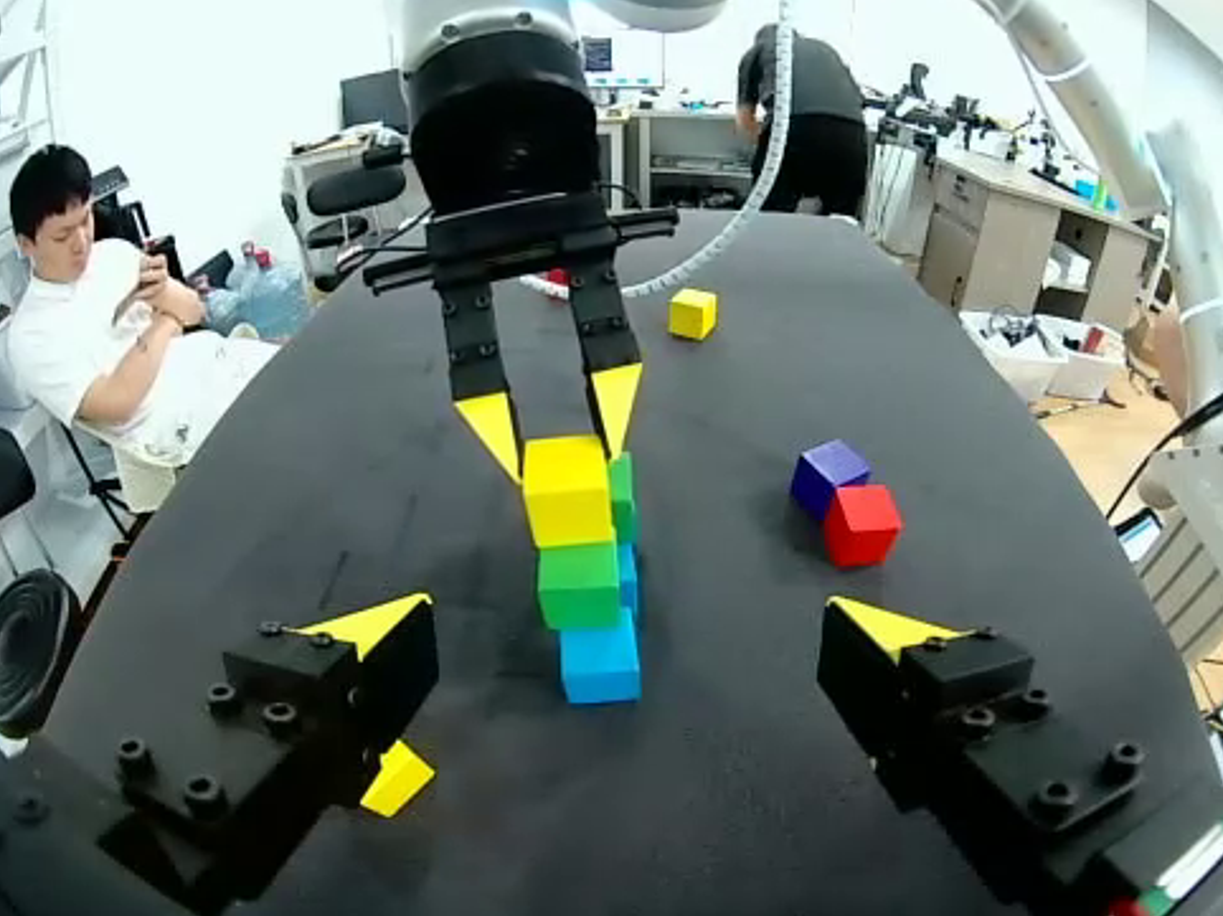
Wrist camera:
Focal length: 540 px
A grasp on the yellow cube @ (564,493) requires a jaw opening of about 3.0 centimetres.
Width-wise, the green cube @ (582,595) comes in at 3.1 centimetres.
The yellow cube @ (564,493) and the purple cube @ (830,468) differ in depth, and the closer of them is the yellow cube.
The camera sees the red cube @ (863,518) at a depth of 24.5 centimetres.
